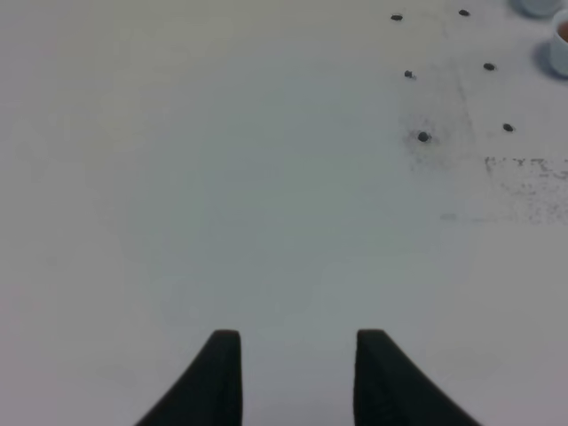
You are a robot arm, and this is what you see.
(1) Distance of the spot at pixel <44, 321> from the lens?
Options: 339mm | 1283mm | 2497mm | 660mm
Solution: 339mm
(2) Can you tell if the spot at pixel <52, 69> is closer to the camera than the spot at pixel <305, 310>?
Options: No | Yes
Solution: No
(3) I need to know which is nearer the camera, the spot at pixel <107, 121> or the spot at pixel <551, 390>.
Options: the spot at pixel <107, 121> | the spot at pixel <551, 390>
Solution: the spot at pixel <551, 390>
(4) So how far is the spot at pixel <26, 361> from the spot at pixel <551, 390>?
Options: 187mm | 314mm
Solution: 314mm
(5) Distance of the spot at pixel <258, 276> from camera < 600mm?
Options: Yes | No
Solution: Yes
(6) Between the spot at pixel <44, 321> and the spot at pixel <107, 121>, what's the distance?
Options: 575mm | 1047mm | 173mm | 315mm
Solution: 173mm
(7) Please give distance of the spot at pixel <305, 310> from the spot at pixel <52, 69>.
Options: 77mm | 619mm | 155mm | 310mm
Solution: 310mm
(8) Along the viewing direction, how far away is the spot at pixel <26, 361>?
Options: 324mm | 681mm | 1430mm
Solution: 324mm
